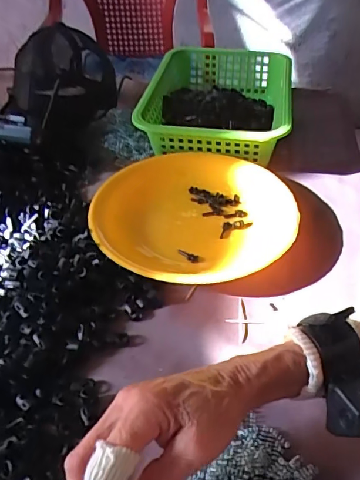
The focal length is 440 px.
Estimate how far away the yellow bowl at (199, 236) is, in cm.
54.5
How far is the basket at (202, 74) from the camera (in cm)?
71.0
